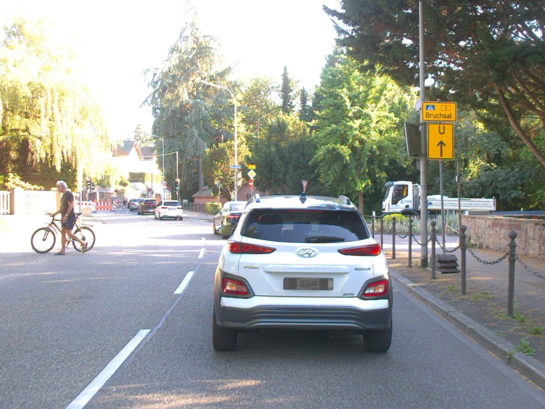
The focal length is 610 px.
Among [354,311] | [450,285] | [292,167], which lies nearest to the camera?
[354,311]

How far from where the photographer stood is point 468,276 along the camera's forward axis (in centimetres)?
1159

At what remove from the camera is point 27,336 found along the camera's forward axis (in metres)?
6.95

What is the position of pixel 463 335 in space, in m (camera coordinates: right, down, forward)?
(2.24, 1.46, 7.08)

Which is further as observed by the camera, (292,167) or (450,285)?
(292,167)

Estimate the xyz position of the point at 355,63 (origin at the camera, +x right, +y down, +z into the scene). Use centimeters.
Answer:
(238, -385, 1739)

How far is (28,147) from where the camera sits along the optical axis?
30534 millimetres

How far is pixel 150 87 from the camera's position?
7542 centimetres

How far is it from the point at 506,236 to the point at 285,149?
35.0 meters

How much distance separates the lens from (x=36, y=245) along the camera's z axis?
62.9 ft

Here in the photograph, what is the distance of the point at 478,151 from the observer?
4657cm

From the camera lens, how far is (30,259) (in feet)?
48.7

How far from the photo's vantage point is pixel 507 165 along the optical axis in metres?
46.3

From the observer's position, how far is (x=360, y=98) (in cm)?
5041

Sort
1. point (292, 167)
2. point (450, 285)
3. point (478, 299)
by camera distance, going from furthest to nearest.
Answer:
1. point (292, 167)
2. point (450, 285)
3. point (478, 299)

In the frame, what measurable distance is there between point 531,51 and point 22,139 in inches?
961

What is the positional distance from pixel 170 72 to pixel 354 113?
3366 centimetres

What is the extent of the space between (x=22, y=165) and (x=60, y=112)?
8.25 meters

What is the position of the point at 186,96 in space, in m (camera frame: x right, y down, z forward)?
(-10.38, -12.40, 74.04)

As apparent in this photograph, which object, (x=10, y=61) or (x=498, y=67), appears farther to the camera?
(x=10, y=61)

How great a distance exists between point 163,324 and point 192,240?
1483 cm

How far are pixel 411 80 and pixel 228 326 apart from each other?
14.1m

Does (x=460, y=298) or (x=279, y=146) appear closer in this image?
(x=460, y=298)
